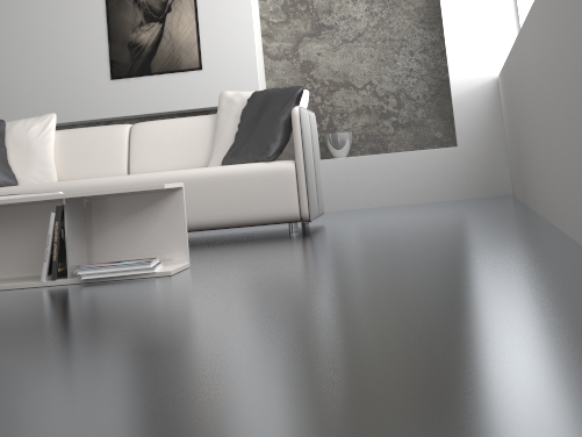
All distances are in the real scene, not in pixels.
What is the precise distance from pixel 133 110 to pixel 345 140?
1.68 metres

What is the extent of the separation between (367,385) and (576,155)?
177 centimetres

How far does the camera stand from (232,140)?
234 inches

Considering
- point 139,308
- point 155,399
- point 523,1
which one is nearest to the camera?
point 155,399

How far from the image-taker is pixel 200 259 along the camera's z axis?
4266mm

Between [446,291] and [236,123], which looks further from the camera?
[236,123]

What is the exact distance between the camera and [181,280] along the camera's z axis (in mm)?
3441

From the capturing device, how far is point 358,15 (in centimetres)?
796

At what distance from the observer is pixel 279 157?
5.87m

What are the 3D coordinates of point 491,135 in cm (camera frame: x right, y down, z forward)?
(148, -61, 758)

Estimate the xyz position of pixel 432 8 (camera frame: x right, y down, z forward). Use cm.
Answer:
(111, -162, 787)

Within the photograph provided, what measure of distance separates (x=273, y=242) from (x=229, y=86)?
10.5 feet

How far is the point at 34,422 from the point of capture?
1.53 meters

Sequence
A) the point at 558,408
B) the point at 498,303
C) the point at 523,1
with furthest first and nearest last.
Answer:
the point at 523,1 > the point at 498,303 > the point at 558,408

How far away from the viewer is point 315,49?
316 inches

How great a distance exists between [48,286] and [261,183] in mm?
1921

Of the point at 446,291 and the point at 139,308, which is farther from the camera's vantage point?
the point at 139,308

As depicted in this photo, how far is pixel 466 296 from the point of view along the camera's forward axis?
2.39m

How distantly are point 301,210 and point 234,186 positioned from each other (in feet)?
1.24

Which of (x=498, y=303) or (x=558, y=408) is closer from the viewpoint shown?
(x=558, y=408)

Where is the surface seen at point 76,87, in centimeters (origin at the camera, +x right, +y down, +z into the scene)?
(-171, -103, 808)

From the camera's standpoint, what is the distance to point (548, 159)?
4101 mm

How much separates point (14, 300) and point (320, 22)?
514cm
